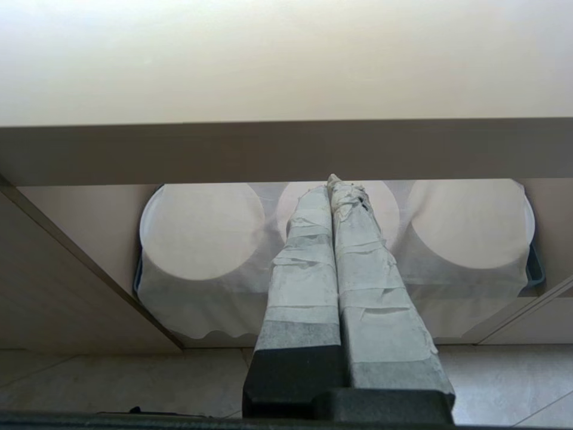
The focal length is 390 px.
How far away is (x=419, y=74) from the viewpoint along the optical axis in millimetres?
353

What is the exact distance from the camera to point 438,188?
2.557ft

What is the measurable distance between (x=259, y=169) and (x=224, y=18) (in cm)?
16.5

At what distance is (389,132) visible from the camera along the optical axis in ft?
1.105

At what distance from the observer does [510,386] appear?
1.024m

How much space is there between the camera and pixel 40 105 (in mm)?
345

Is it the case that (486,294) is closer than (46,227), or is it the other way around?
(46,227)

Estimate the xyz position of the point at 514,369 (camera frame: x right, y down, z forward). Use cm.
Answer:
(64.0, 43.5, 104.4)

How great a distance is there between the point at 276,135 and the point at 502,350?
3.482 feet

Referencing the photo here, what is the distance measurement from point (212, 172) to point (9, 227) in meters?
0.282

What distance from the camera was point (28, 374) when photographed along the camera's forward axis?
109.8 centimetres

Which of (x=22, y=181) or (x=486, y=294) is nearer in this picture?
(x=22, y=181)

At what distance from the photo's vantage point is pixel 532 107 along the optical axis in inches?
12.78

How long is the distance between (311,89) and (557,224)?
0.595 m

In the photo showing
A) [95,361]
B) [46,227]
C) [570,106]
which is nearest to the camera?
[570,106]

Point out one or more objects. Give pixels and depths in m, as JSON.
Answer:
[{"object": "cabinet", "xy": [5, 257], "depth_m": 0.555}]

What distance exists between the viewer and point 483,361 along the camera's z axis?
3.461 ft

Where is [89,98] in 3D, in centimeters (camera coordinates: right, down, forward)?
(-17.6, -10.4, 34.8)
